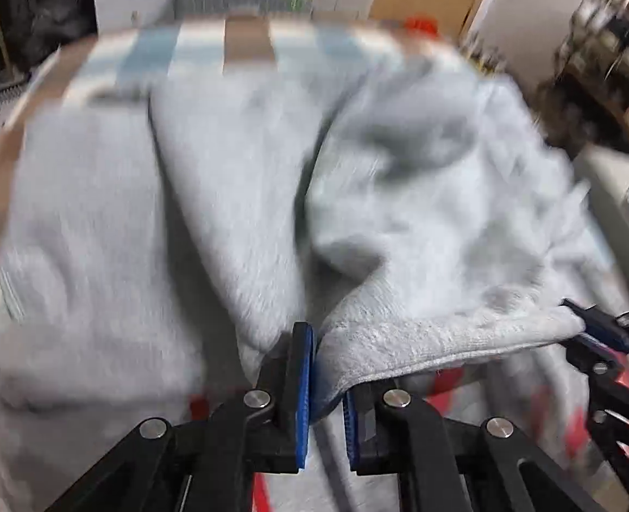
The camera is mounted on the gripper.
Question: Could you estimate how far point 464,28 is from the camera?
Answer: around 1574 mm

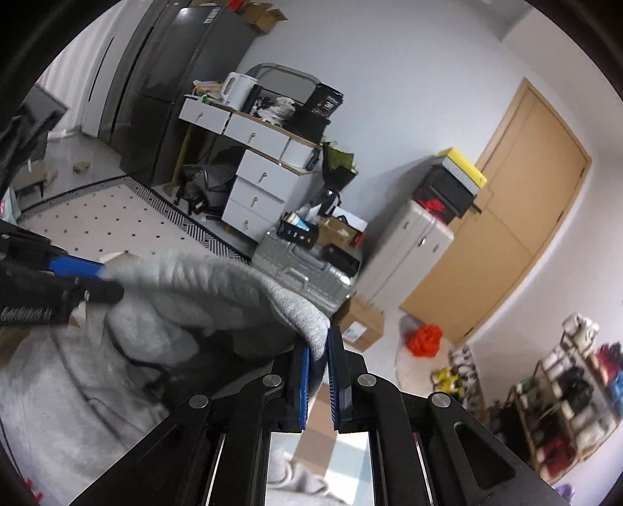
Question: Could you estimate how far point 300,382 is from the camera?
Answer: around 77 mm

